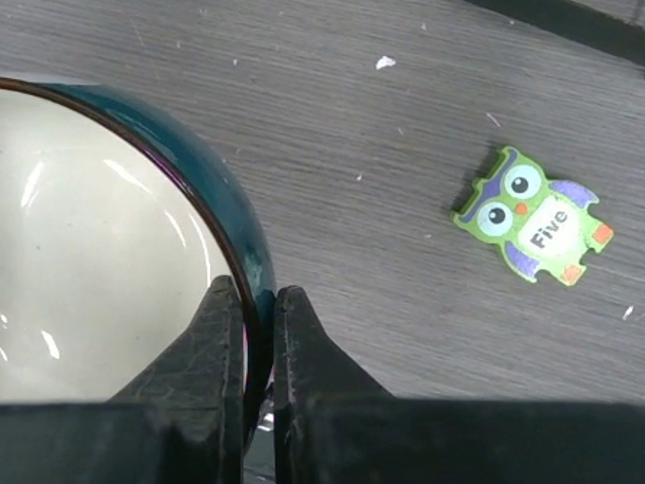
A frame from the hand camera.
Camera-to-surface at (506, 262) range?
=> 13.6 inches
Compute the depth of the surface at (516, 153) in camera coordinates.
=> 12.6 inches
i need the depth for the surface at (17, 9)
=> 13.9 inches
Which lies at the greater depth: the surface at (33, 244) or the surface at (524, 347)?
=> the surface at (524, 347)
dist the surface at (33, 244) to the surface at (516, 153)?
=> 9.4 inches
the depth at the surface at (396, 156)?
=> 13.5 inches
What is the Euclidean distance between the surface at (506, 262) and the surface at (17, 9)?
=> 12.5 inches
